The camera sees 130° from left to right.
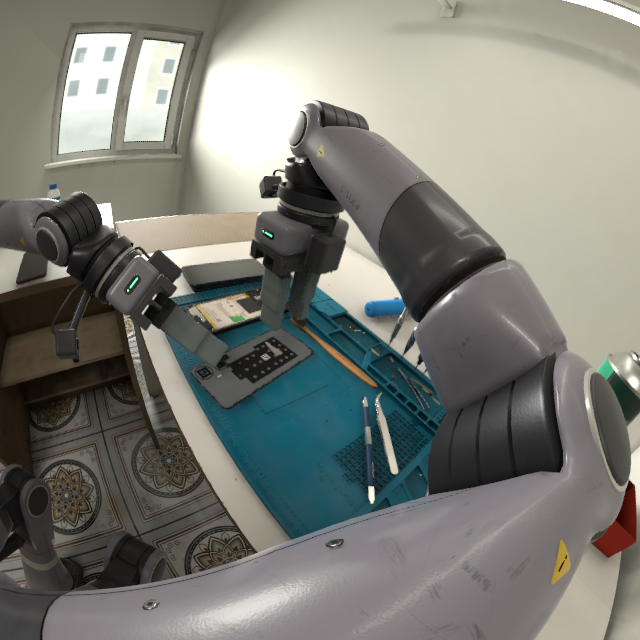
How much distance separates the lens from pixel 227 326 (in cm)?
38.4

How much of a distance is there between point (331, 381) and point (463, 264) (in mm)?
269

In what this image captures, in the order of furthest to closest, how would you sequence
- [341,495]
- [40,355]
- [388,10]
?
[40,355] → [388,10] → [341,495]

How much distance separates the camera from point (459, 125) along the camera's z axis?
0.502m

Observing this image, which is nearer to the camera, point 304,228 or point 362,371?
point 304,228

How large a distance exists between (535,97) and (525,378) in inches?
26.92

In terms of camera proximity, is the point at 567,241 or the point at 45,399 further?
the point at 45,399

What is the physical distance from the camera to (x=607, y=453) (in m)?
0.049

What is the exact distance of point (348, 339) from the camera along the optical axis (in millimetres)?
441

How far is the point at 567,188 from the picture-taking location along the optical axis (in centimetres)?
37.2

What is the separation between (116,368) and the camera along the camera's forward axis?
1021 millimetres

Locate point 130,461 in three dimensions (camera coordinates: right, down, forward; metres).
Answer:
(-0.692, 0.517, 0.780)

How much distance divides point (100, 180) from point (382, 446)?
237.6 centimetres

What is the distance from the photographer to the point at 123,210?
173.6cm

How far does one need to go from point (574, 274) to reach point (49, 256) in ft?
2.655

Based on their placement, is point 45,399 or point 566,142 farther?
point 45,399

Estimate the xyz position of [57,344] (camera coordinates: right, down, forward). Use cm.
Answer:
(-23.4, 2.2, 17.4)

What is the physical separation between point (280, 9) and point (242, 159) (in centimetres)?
86.0

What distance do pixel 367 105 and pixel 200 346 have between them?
812 millimetres

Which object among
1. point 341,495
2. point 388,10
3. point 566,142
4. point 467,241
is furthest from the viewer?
point 388,10

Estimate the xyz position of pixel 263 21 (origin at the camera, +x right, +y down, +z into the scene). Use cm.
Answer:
(-29.4, -155.4, 85.7)

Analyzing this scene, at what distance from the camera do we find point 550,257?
0.441 metres

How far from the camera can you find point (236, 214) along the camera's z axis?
2.846 ft
